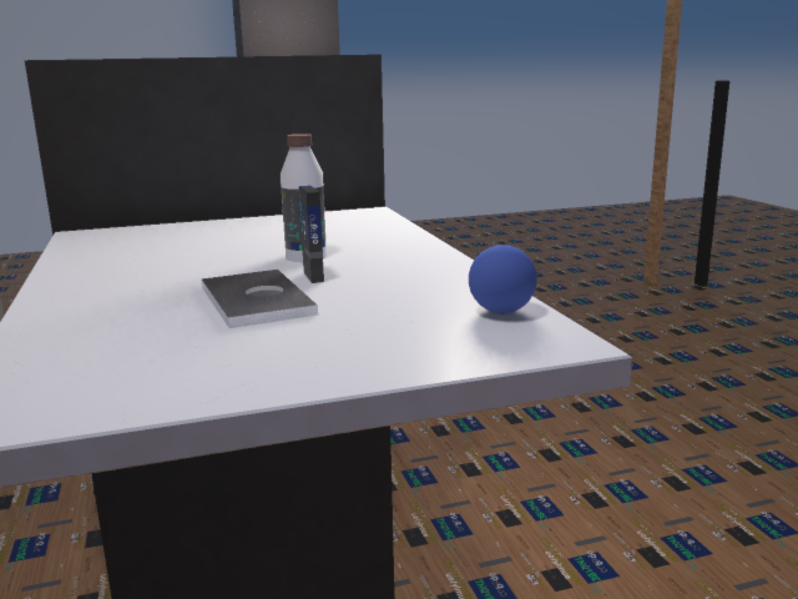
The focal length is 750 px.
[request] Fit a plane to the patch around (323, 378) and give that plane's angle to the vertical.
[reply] 90°
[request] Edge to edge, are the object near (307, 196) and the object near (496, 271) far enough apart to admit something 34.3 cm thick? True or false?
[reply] False
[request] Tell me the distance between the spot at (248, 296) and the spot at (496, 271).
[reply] 25.7 cm
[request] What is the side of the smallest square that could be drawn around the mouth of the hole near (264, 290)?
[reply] 4.0 cm
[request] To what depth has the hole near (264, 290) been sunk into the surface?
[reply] 0.5 cm
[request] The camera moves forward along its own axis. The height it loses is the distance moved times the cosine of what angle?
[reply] 72°
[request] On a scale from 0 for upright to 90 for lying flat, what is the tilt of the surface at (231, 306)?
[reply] 89°
